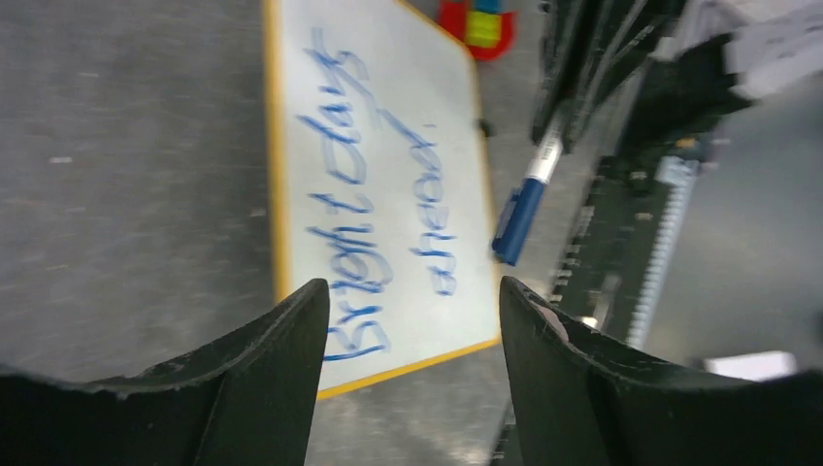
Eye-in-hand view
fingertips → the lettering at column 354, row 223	17.8 centimeters
